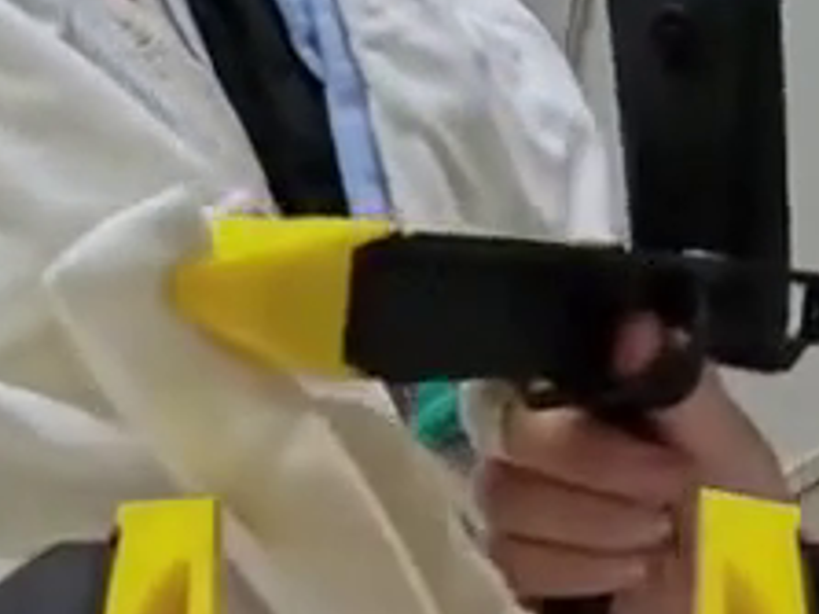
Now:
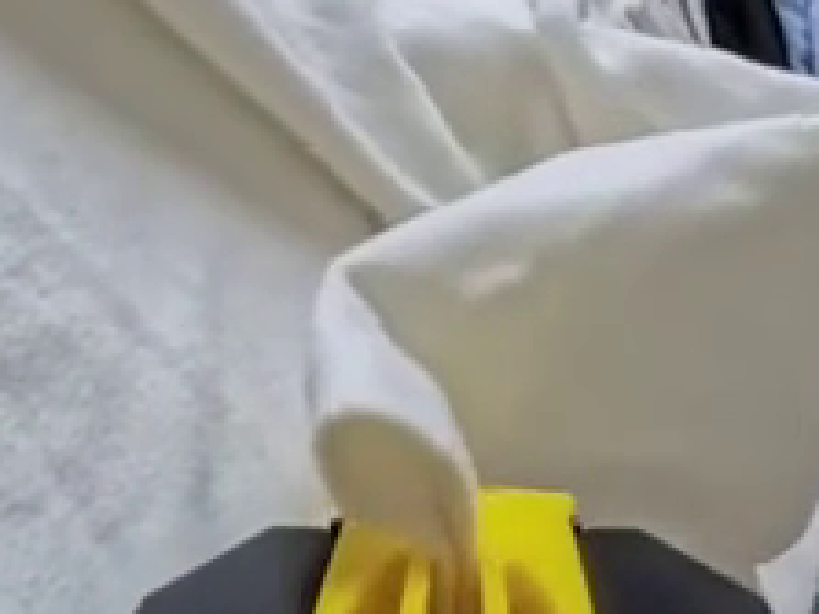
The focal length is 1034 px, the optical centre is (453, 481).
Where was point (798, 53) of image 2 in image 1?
[300, 31]
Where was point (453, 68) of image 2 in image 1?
out of view
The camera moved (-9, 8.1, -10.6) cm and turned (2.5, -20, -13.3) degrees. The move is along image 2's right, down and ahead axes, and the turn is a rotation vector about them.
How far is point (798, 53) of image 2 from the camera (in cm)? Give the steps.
Match in image 1: (300, 31)
Lens distortion: too large to triangulate
Depth by eye: about 88.2 cm
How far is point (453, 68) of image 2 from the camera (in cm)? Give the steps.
Match in image 1: out of view, so can't triangulate
Depth by eye: about 33.6 cm
